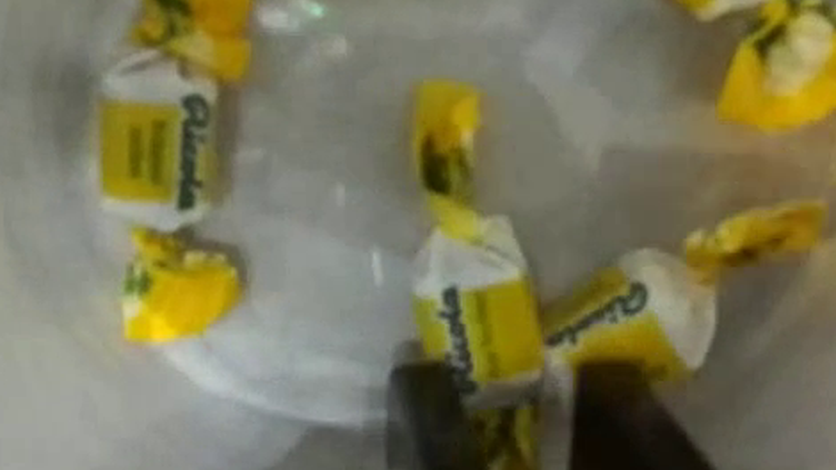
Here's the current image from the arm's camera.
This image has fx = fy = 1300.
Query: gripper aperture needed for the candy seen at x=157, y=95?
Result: 0.014 m.
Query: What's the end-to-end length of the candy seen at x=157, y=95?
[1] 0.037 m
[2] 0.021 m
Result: [2] 0.021 m
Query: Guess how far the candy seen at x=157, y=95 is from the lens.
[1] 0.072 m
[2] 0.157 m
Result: [2] 0.157 m
